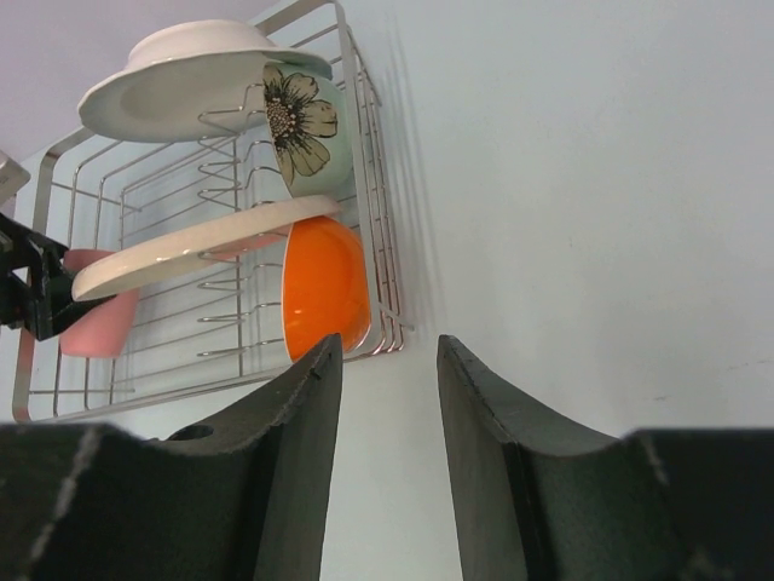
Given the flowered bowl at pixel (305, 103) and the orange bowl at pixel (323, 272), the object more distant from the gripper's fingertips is the flowered bowl.
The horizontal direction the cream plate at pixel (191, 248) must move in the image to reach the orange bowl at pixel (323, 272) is right.
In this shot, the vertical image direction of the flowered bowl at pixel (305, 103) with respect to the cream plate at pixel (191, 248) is up.
